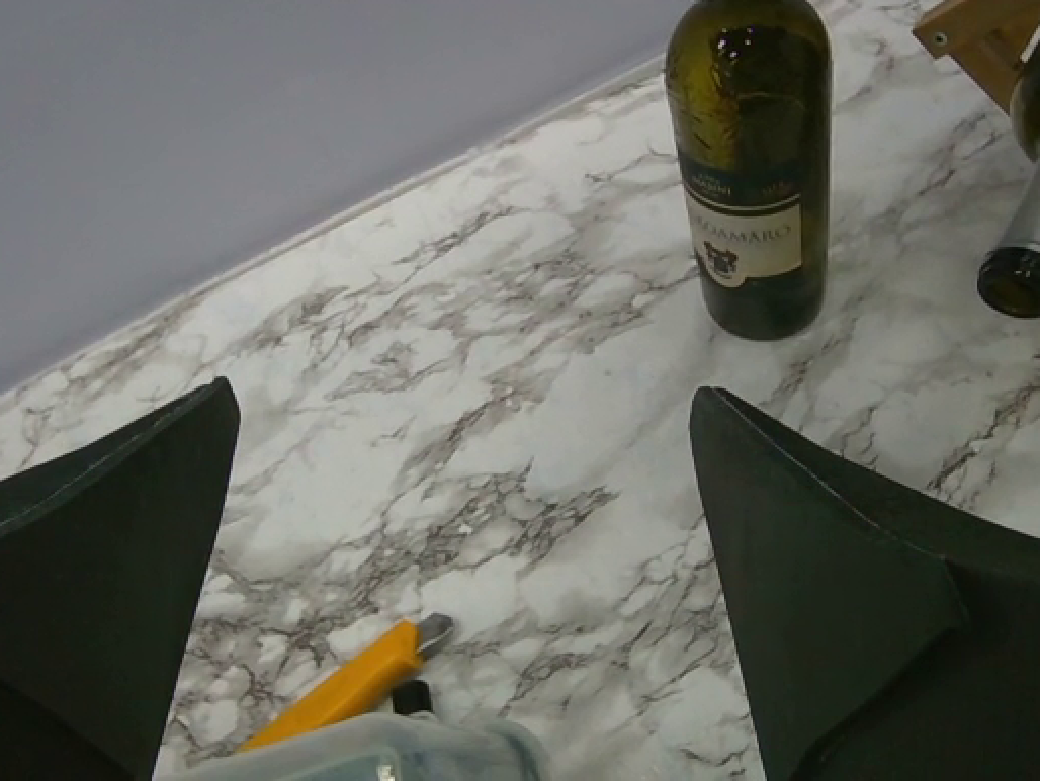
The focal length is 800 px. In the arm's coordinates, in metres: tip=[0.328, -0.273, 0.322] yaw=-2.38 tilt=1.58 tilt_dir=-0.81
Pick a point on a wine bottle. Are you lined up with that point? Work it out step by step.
Wine bottle: at (749, 43)
Where the gripper would land, going straight down: (660, 746)
Error right in the picture ≈ 0.092 m
Error up in the picture ≈ 0.220 m
Picture right, in the arm's axes = (cos(yaw), sin(yaw)) = (cos(-2.38), sin(-2.38)) = (-0.724, -0.690)
Picture up, in the arm's axes = (-sin(yaw), cos(yaw)) = (0.690, -0.724)
Move = error right × picture right + error up × picture up = 0.092 × (-0.724, -0.690) + 0.220 × (0.690, -0.724) = (0.085, -0.223) m
Goal = tip + move = (0.328, -0.273) + (0.085, -0.223) = (0.413, -0.496) m
Distance to move = √(0.085² + (-0.223)²) = 0.239 m
Lined up (within 0.02 m)? 0.239 ≥ 0.02, so no
